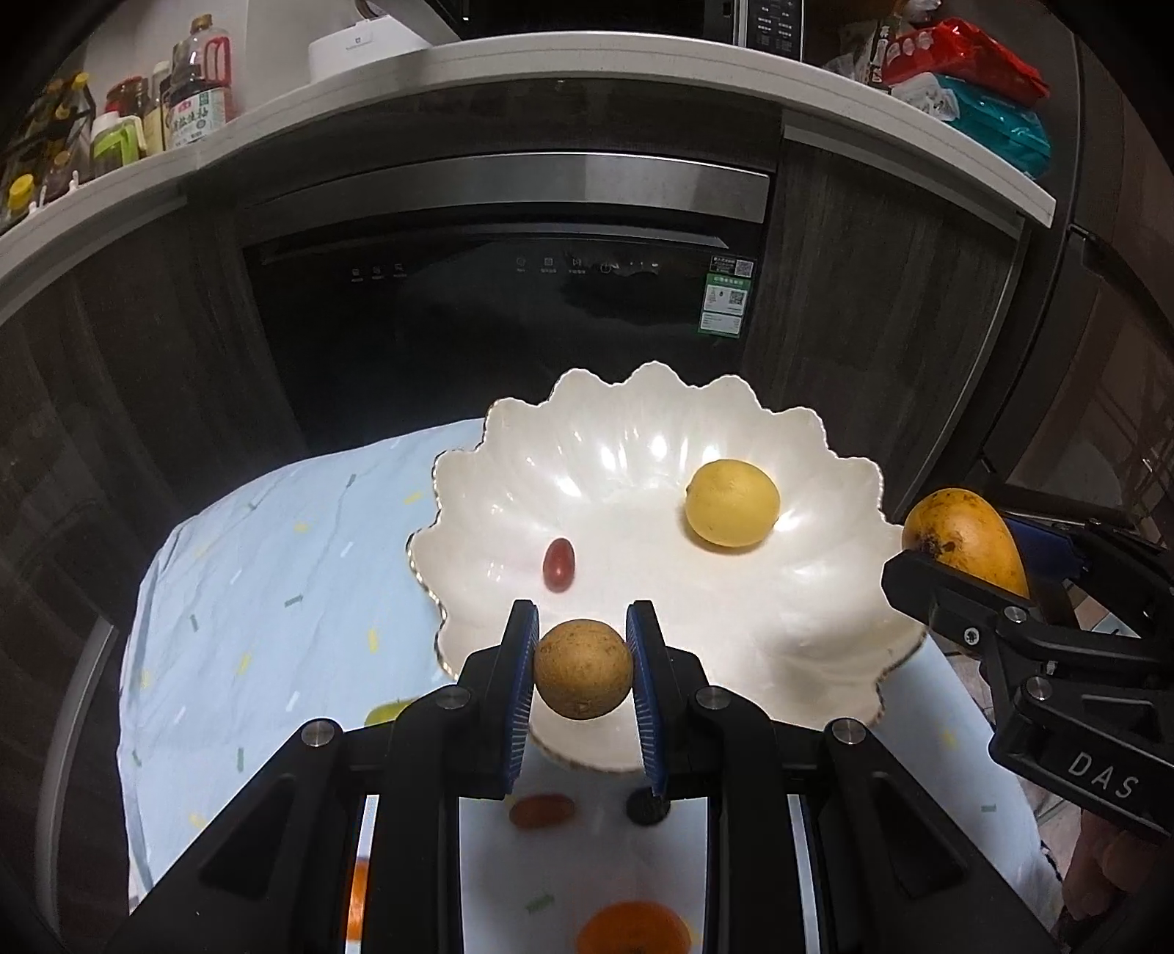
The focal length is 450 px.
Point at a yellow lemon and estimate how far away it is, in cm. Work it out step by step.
Position in the image: (731, 503)
Opposite edges: (724, 550), (739, 460)
Size in pixels = sqrt((739 - 724)^2 + (550 - 460)^2) = 91 px
Actual size ≈ 5.7 cm
Depth = focal length * actual size / size in pixels = 450 * 5.7 / 91 = 28.2 cm
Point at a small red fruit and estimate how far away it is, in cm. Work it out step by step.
Position in the image: (559, 563)
Opposite edges: (558, 538), (558, 592)
Size in pixels = 592 - 538 = 54 px
Actual size ≈ 3.2 cm
Depth = focal length * actual size / size in pixels = 450 * 3.2 / 54 = 26.7 cm
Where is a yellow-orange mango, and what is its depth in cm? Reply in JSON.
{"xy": [965, 532], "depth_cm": 9.4}
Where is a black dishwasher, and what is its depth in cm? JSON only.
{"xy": [513, 323], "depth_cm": 44.9}
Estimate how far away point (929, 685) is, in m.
0.210
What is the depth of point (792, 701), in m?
0.201
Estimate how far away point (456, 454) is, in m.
0.259
